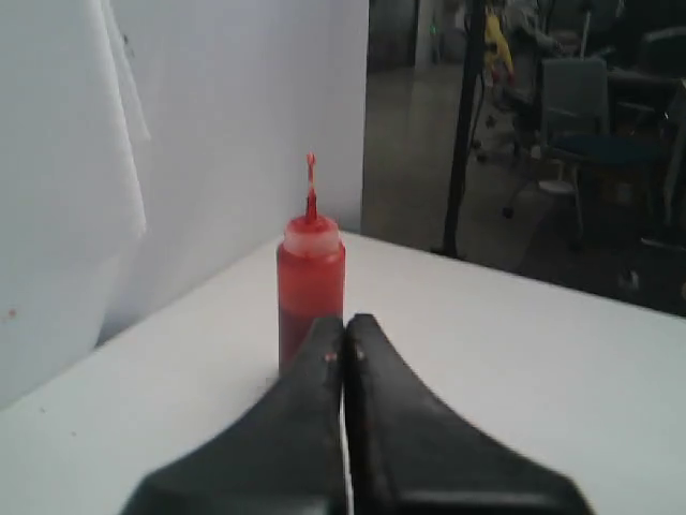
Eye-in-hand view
Guess how far the point at (360, 27) is from the lens. No need to be exact.
0.8 m
From where this photo was taken, how far away is the bottle @ (312, 277)? No need to be exact.
0.5 m
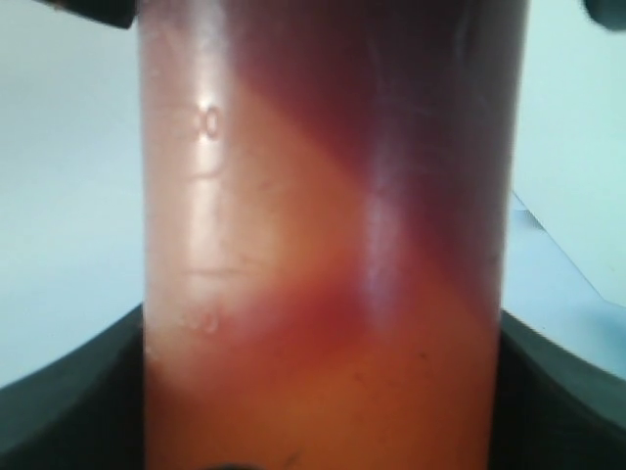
From where this photo was taken, how far away is the point at (115, 245)? No need to be exact.
0.4 m
